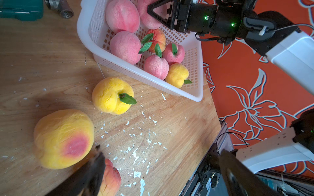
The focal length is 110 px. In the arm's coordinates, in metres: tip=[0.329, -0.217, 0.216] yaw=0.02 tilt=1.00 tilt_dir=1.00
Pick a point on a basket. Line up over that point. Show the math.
Basket: at (79, 27)
Going straight down, the gripper lands at: (99, 142)
Gap right in the picture ≈ -0.075 m
Gap up in the picture ≈ 0.155 m
Picture right, in the arm's axes = (cos(yaw), sin(yaw)) = (cos(0.02), sin(0.02)) = (1.000, 0.020)
Picture up, in the arm's axes = (-sin(yaw), cos(yaw)) = (-0.020, 1.000)
Move = gap right × picture right + gap up × picture up = -0.075 × (1.000, 0.020) + 0.155 × (-0.020, 1.000) = (-0.078, 0.153) m
Target = tip + move = (0.329, -0.217) + (-0.078, 0.153) = (0.251, -0.064) m
Length of the move = √((-0.078)² + 0.153²) = 0.172 m
Lined up already (within 0.02 m)? 0.172 ≥ 0.02, so no
